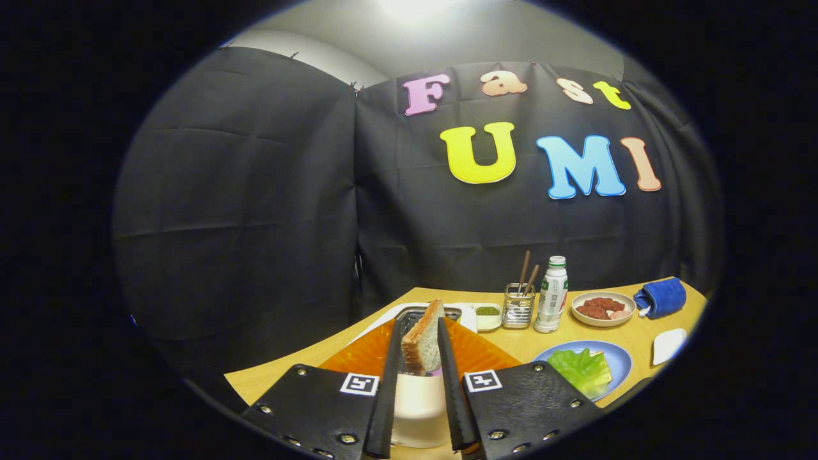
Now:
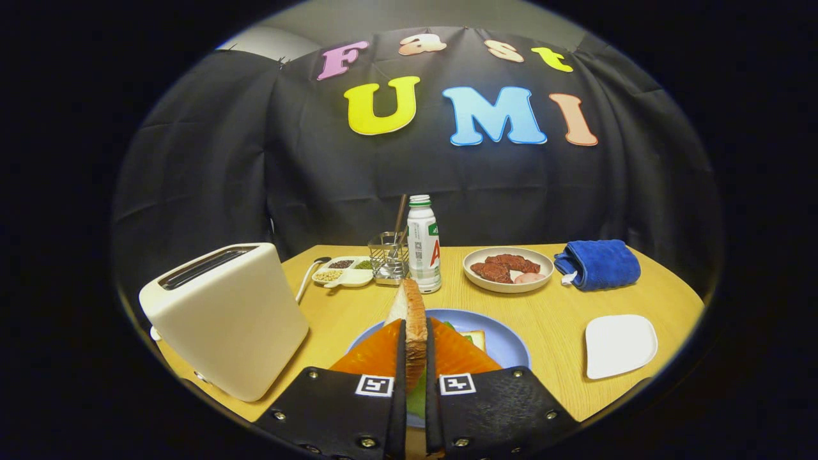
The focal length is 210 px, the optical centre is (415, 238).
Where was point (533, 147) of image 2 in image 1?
[615, 198]
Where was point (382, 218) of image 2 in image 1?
[486, 267]
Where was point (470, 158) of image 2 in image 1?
[565, 210]
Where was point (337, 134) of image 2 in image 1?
[438, 179]
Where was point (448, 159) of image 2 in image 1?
[546, 211]
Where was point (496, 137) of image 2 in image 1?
[586, 190]
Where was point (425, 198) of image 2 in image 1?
[561, 260]
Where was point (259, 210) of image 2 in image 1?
[351, 247]
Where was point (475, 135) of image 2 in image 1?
[569, 189]
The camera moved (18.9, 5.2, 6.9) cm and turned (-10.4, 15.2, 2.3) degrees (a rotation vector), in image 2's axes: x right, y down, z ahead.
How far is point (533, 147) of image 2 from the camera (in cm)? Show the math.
Same point in image 1: (615, 198)
Lens distortion: too large to triangulate
Estimated depth ≈ 59.8 cm
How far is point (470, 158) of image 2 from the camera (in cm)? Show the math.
Same point in image 1: (565, 210)
Lens distortion: too large to triangulate
Estimated depth ≈ 66.1 cm
